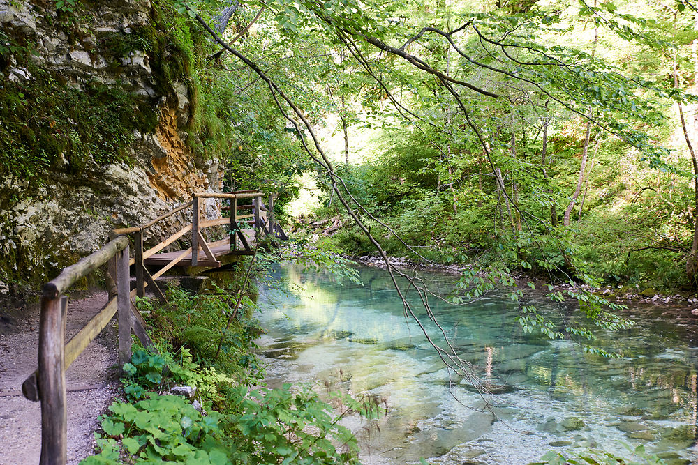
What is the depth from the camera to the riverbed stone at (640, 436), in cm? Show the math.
Edges: (627, 434), (655, 438)
Actual size across the view ≈ 32.4 cm
Size in the image = √((655 − 627)² + (438 − 434)²) = 28 px
Focal length ≈ 480 px
Depth = focal length × actual size / size in the image = 480 × 32.4 / 28 = 555.4 cm
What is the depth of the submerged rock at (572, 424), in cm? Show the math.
Edges: (560, 425), (584, 422)
Actual size across the view ≈ 28.8 cm
Size in the image = √((584 − 560)² + (425 − 422)²) = 24 px
Depth = focal length × actual size / size in the image = 480 × 28.8 / 24 = 576.0 cm
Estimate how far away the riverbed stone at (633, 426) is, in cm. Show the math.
Edges: (616, 426), (645, 426)
Actual size across the view ≈ 34.8 cm
Size in the image = 645 − 616 = 29 px
Depth = focal length × actual size / size in the image = 480 × 34.8 / 29 = 576.0 cm
